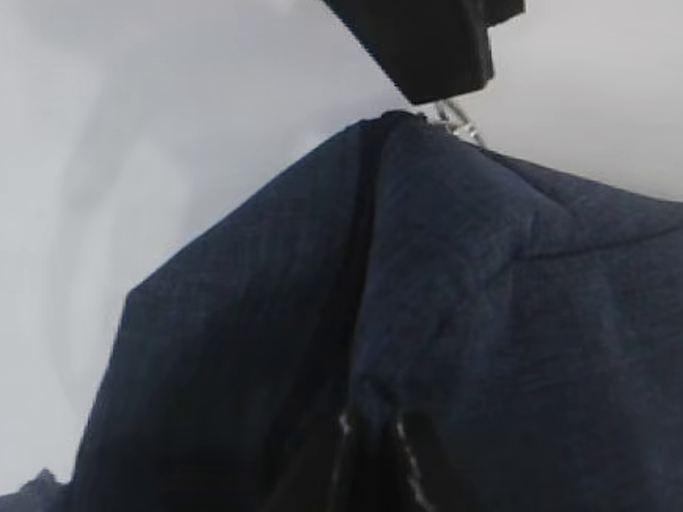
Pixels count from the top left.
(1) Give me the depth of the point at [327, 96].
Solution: 31.8cm
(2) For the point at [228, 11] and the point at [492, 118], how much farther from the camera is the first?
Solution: 7.3cm
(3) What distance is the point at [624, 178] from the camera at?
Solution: 25.3cm
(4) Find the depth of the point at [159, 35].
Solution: 37.6cm
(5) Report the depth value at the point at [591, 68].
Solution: 26.1cm
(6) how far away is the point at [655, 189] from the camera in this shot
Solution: 24.7cm
